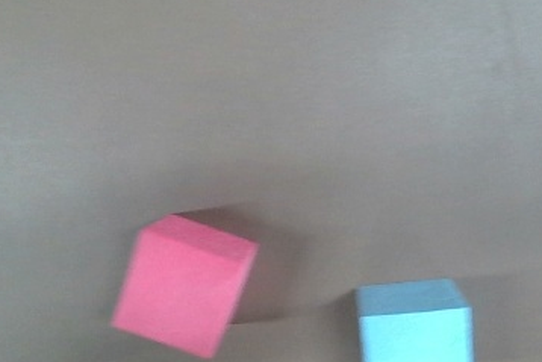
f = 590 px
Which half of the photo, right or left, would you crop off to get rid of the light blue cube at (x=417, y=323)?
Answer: Right.
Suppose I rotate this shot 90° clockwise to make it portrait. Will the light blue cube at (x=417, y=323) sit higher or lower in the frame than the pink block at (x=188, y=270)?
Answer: Lower.
